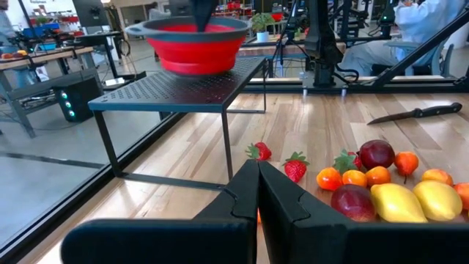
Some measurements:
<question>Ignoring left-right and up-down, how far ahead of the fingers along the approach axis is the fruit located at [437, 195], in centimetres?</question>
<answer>Estimated 13.4 centimetres.</answer>
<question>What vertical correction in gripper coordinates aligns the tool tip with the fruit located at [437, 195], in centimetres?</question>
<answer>It's 10.3 centimetres down in the gripper's frame.</answer>
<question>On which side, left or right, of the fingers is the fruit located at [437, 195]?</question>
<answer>My answer: right.</answer>
